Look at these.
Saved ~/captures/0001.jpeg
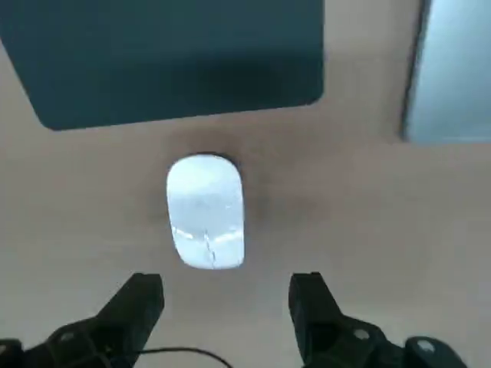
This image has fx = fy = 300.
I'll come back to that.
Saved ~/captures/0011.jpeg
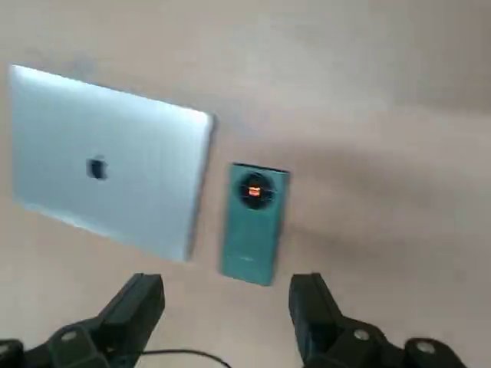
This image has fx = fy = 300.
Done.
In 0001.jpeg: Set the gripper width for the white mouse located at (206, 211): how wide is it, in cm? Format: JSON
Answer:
{"estimate_cm": 5.7}
